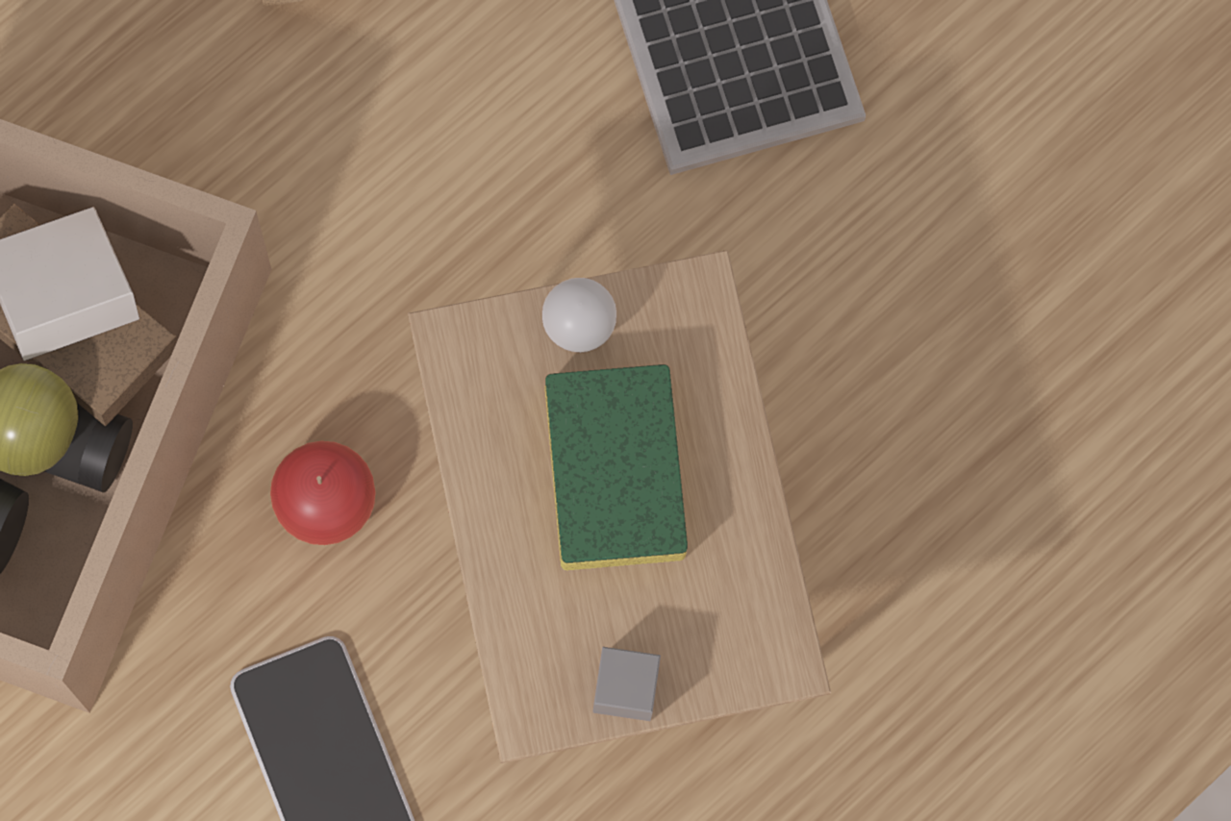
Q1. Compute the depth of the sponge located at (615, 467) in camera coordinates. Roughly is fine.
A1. Depth: 1.8 m.

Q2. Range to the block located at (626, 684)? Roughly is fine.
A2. That's 1.8 m.

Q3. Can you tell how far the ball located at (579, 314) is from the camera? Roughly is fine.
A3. Estimated at 1.8 m.

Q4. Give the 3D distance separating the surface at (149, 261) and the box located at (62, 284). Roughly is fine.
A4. About 0.1 m, straight-line.

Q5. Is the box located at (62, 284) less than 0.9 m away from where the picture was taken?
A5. nope

